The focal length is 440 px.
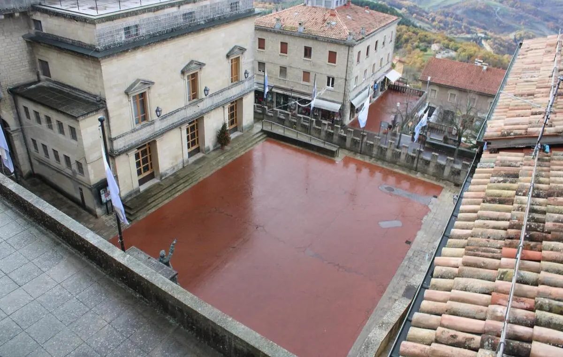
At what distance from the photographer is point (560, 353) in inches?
229

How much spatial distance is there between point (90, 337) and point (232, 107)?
2458 cm

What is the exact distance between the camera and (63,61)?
20938 millimetres

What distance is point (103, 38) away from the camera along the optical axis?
1969cm

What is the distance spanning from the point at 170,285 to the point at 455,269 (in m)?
5.33

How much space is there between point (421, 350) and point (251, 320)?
11.4m

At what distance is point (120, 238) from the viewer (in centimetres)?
1656

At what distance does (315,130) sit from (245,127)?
515cm

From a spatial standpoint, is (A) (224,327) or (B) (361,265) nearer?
(A) (224,327)

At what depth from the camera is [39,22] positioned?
69.3ft

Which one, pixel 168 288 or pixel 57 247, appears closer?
pixel 168 288

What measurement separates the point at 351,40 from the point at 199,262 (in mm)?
21744

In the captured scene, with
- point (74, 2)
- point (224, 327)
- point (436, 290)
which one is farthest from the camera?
point (74, 2)

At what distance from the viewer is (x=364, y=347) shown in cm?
1039

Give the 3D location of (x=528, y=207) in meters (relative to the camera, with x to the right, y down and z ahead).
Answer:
(4.73, 0.55, 8.37)

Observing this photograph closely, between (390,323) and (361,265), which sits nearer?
(390,323)

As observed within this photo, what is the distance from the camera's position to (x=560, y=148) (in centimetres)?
1102

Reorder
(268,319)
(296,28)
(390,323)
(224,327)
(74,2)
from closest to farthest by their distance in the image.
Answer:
(224,327)
(390,323)
(268,319)
(74,2)
(296,28)

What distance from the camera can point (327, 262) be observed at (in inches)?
802

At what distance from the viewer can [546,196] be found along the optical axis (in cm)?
912

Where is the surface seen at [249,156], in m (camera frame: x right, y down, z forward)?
(-2.11, -1.44, 29.12)

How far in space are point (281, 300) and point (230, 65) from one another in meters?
16.1

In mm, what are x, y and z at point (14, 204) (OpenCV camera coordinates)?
(-6111, 590, 9984)
